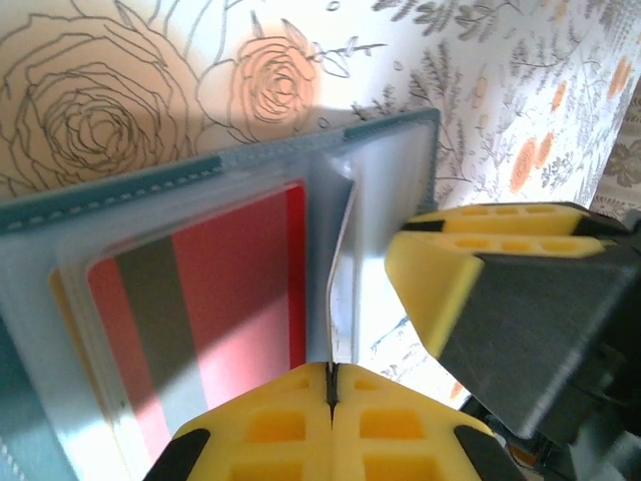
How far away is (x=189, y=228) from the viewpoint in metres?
0.08

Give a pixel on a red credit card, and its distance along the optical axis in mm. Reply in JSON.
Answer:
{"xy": [200, 301], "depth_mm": 88}

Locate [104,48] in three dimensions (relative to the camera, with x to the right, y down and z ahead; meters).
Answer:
(-0.039, -0.034, 0.069)

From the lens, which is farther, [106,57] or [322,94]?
[322,94]

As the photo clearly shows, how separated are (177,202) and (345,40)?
6.7 centimetres

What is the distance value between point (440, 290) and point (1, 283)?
0.335ft

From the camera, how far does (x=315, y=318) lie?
0.409 feet

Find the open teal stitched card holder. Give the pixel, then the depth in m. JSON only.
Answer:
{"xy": [391, 130], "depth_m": 0.130}

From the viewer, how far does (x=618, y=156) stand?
55.3cm

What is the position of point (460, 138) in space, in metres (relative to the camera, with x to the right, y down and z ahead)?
(0.064, -0.048, 0.182)

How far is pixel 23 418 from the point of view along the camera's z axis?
0.07 metres

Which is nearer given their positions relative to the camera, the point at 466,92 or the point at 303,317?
the point at 303,317

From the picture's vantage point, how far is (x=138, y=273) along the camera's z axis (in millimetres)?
74

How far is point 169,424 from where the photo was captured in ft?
0.31

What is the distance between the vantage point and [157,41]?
7.4 cm

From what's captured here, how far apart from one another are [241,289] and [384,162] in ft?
0.20

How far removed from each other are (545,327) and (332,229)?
64mm

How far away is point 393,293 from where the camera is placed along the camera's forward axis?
0.564ft

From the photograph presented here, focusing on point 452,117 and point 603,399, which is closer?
point 603,399
